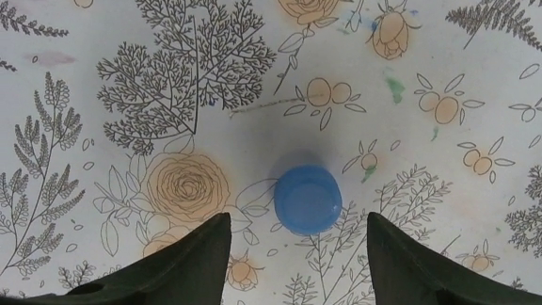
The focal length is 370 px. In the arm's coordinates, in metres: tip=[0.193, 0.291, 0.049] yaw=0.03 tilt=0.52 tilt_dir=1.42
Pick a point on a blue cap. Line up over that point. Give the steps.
Blue cap: pixel (308, 201)
Going straight down, the gripper lands at: (293, 197)
Gap right in the picture ≈ 0.007 m
Gap up in the picture ≈ -0.002 m
Picture right, in the arm's axes = (cos(yaw), sin(yaw)) = (cos(0.03), sin(0.03)) = (1.000, 0.030)
Picture up, in the arm's axes = (-sin(yaw), cos(yaw)) = (-0.030, 1.000)
Move = gap right * picture right + gap up * picture up = 0.007 * (1.000, 0.030) + (-0.002) * (-0.030, 1.000) = (0.007, -0.002) m
Goal = tip + move = (0.193, 0.291) + (0.007, -0.002) = (0.200, 0.289) m
Length of the move = sqrt(0.007^2 + (-0.002)^2) = 0.007 m
Lined up to begin with (within 0.02 m)? 0.007 < 0.02, so yes
